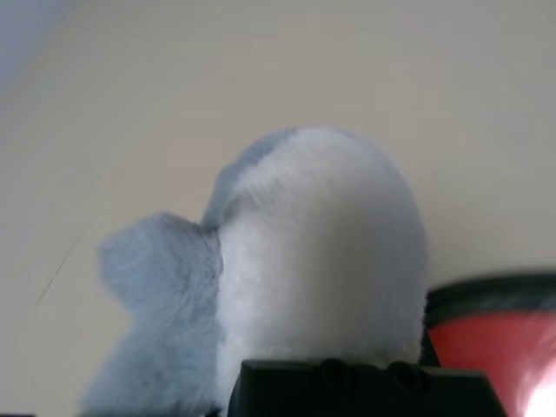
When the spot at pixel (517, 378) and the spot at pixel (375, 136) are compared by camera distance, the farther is the spot at pixel (375, 136).
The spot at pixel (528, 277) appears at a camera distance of 15 centimetres.
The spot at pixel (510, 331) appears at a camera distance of 14 centimetres.
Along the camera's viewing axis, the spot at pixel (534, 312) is 14 centimetres out.
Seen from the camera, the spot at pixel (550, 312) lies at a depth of 14 centimetres.
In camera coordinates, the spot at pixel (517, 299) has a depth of 14 centimetres.
